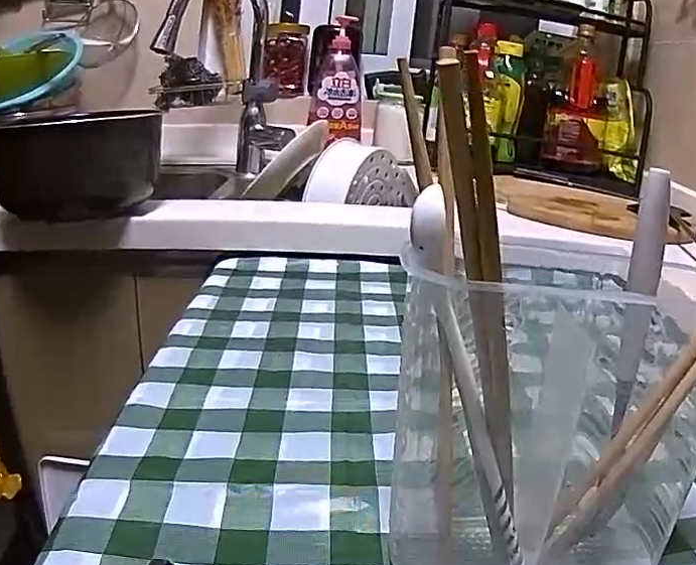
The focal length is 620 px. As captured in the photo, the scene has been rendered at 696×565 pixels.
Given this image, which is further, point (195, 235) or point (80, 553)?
point (195, 235)

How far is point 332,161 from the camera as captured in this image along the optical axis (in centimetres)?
86.0

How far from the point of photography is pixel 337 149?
2.879 feet

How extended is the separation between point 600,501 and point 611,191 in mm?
869

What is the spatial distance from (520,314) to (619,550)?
0.462 ft

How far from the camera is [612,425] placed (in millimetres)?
236

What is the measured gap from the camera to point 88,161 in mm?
628

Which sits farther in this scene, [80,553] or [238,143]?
[238,143]

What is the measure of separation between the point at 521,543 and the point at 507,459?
48 mm

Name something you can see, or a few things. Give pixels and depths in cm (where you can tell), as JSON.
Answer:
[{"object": "grey-handled fork", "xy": [650, 237], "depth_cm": 23.3}, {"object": "white spoon", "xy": [431, 237], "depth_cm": 22.4}, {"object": "sink", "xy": [199, 176]}, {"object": "clear plastic utensil holder", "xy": [542, 438]}]

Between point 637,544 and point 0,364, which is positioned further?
point 0,364

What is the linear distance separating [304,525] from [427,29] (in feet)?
3.851

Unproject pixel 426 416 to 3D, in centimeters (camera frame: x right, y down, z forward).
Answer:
(3.1, 5.2, 23.8)

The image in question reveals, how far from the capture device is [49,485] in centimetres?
79.6

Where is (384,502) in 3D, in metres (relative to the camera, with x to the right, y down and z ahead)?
(0.018, 0.119, 0.323)

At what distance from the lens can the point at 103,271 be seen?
725mm

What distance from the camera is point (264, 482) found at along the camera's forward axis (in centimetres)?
33.5

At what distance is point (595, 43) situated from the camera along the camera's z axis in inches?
44.66
